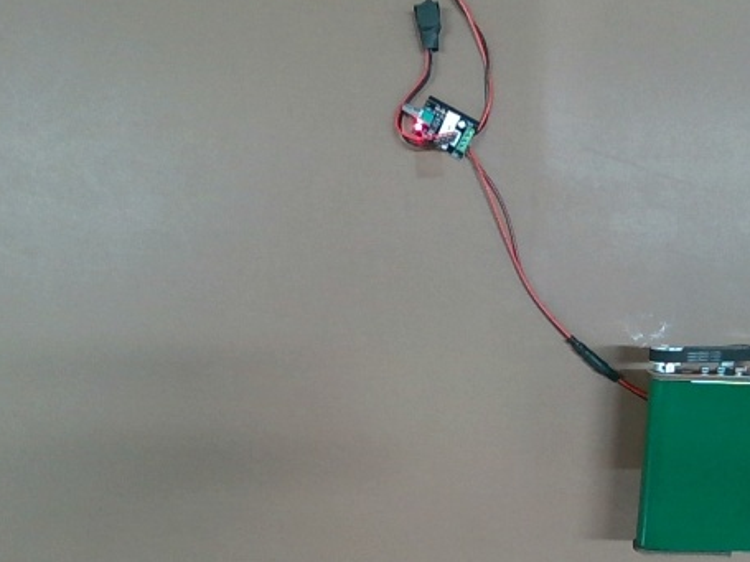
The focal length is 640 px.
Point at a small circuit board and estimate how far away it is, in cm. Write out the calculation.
Location: (450, 131)
Endpoints: (405, 106), (470, 141)
Apparent span = √((470 - 405)² + (141 - 106)²) = 74 px
Physical span ≈ 6.4 cm
Distance = focal length · physical span / apparent span = 640 · 6.4 / 74 = 55.4 cm
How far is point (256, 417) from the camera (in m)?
0.596
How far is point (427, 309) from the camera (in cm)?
57.9
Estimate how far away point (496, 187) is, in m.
0.562
